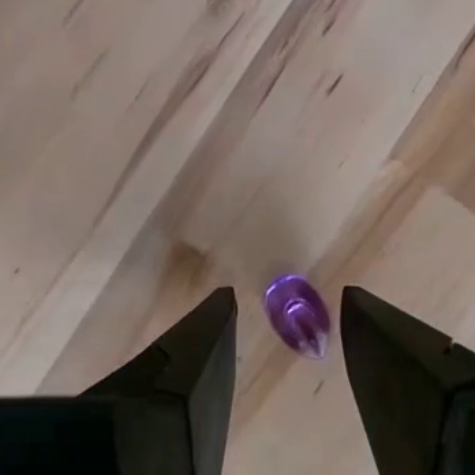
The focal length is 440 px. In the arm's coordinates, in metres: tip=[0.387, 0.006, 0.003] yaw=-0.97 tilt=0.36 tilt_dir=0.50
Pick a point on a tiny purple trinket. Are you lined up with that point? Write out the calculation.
Tiny purple trinket: at (296, 315)
Going straight down, the gripper lands at: (290, 297)
Error right in the image ≈ 0.002 m
Error up in the image ≈ -0.005 m
Image right, in the arm's axes = (cos(yaw), sin(yaw)) = (cos(-0.97), sin(-0.97)) = (0.565, -0.825)
Image up, in the arm's axes = (-sin(yaw), cos(yaw)) = (0.825, 0.565)
Move = error right * image right + error up * image up = 0.002 * (0.565, -0.825) + (-0.005) * (0.825, 0.565) = (-0.003, -0.004) m
Target = tip + move = (0.387, 0.006) + (-0.003, -0.004) = (0.384, 0.002) m
Distance to move = sqrt((-0.003)^2 + (-0.004)^2) = 0.005 m
Lined up (within 0.02 m)? 0.005 < 0.02, so yes
